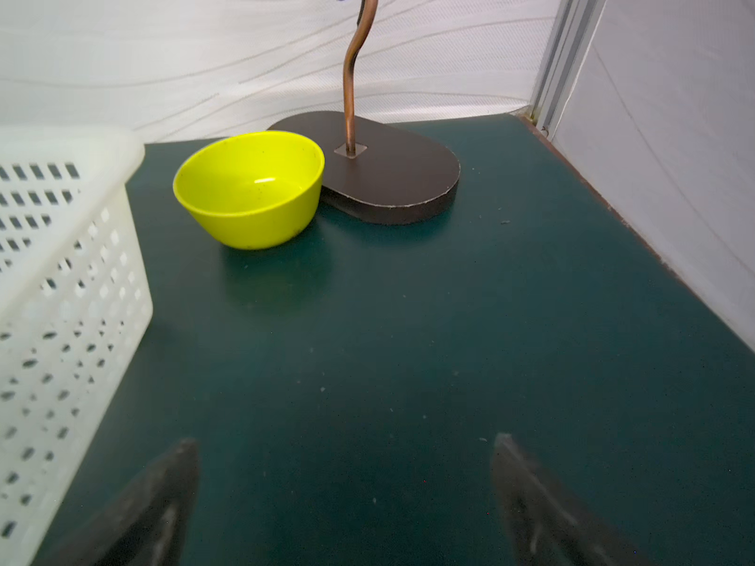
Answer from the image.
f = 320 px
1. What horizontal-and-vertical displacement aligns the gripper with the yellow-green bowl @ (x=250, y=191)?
Left by 8.8 cm / up by 2.2 cm
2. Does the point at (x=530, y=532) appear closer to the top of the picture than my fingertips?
No
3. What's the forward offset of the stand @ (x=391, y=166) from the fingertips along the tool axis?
25.5 cm
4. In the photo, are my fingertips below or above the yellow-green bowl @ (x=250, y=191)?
Below
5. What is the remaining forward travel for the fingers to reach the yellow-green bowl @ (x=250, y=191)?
23.6 cm
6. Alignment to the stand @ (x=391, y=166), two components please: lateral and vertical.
Right by 4.6 cm / up by 4.0 cm
